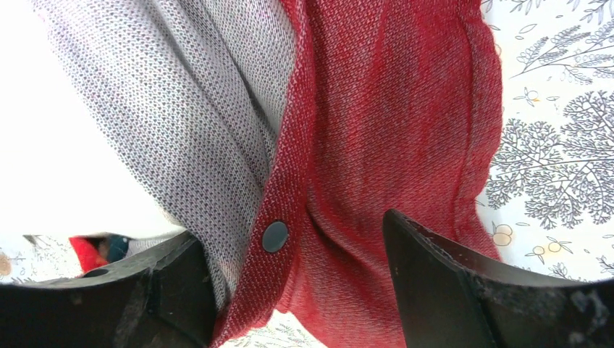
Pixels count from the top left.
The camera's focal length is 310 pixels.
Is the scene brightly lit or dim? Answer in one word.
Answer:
Bright
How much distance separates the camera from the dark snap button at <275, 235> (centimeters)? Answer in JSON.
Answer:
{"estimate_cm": 11.5}
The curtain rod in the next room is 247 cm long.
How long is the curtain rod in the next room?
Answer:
The curtain rod in the next room is 247 cm long.
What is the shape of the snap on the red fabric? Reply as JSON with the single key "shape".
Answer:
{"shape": "round"}
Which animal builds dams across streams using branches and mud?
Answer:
The beaver builds dams across streams using branches and mud.
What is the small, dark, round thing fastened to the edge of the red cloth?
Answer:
A snap button
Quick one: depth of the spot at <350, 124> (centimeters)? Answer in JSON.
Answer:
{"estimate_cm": 15.6}
